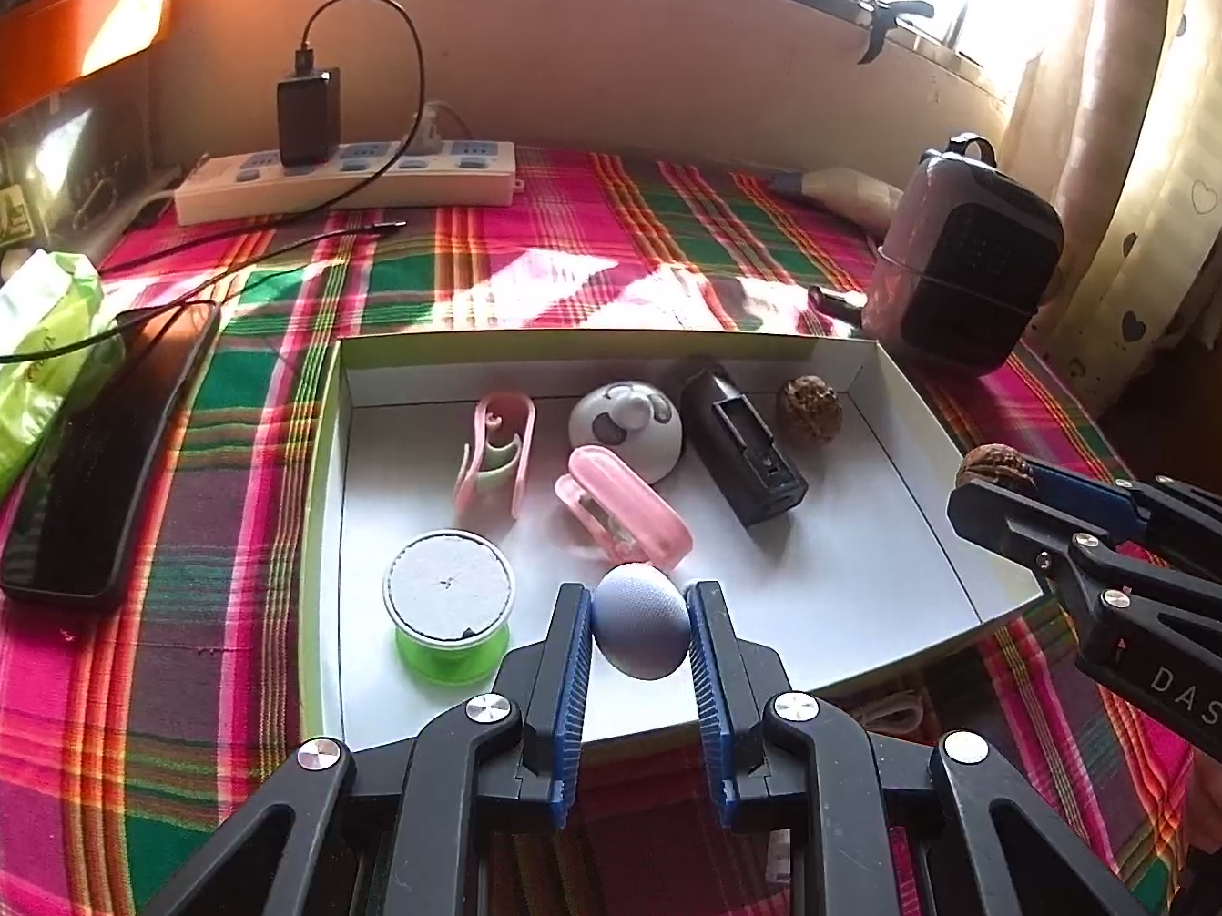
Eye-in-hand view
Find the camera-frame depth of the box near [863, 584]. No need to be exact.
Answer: 20 cm
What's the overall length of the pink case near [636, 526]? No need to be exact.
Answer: 5 cm
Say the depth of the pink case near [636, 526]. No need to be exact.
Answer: 17 cm
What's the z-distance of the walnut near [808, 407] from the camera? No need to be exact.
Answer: 23 cm
